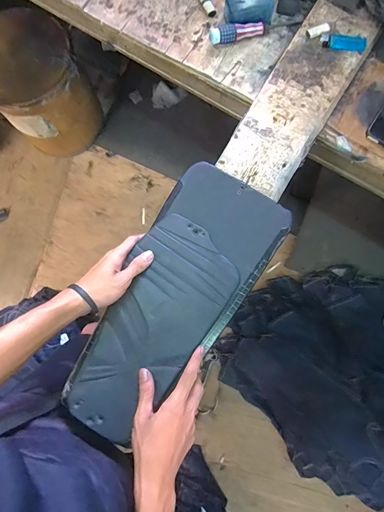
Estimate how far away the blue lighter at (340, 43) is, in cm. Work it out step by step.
Edges: (319, 40), (366, 45)
True span ≈ 8.5 cm
Span in the image = √((366 - 319)² + (45 - 40)²) = 47 px
Focal length ≈ 330 px
Depth = focal length × true span / span in the image = 330 × 8.5 / 47 = 59.7 cm
